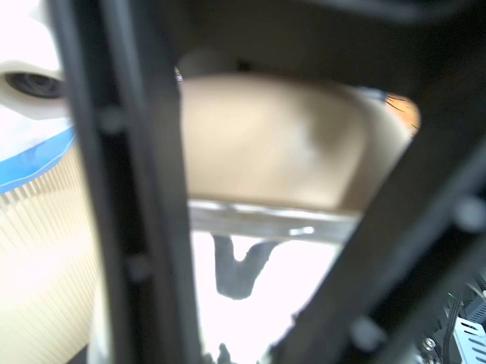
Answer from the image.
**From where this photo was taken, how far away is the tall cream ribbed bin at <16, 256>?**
~17.2 centimeters.

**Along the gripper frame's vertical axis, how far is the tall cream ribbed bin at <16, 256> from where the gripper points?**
3.0 centimeters down.

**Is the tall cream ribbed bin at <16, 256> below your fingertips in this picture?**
No.

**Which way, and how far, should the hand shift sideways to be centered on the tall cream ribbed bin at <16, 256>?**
17.5 centimeters left.

